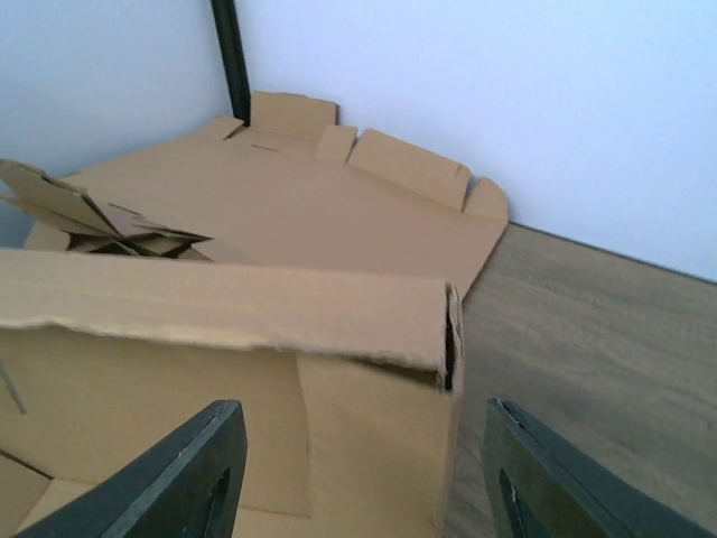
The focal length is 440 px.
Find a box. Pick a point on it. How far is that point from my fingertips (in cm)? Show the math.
Where the fingertips would meet: at (363, 426), depth ≈ 9.5 cm
Box: at (287, 191), depth ≈ 55.4 cm
Ahead = object depth - fingertip depth = 55.4 - 9.5 = 45.9 cm
Right of the fingertips ≈ -8.9 cm
Down from the fingertips ≈ -13.3 cm
Total distance = sqrt(ahead^2 + right^2 + down^2) = sqrt(45.9^2 + (-8.9)^2 + (-13.3)^2) = 48.6 cm
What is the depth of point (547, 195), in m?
0.537
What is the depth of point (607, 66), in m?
0.433
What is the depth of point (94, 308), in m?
0.162
